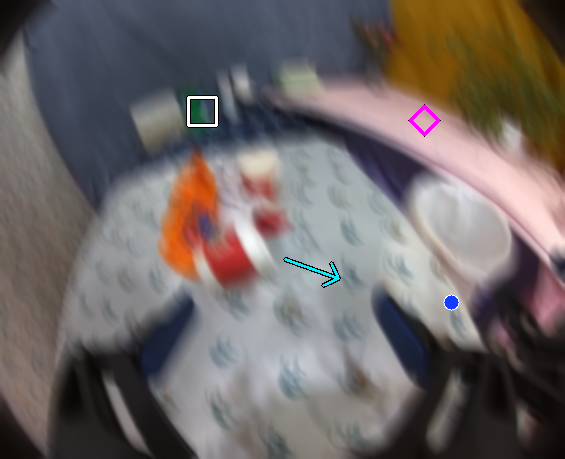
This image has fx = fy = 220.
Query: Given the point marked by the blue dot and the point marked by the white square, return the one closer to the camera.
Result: the point marked by the blue dot
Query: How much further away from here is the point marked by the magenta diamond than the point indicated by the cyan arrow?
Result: about 310 mm
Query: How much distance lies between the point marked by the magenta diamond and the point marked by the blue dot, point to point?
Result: about 669 mm
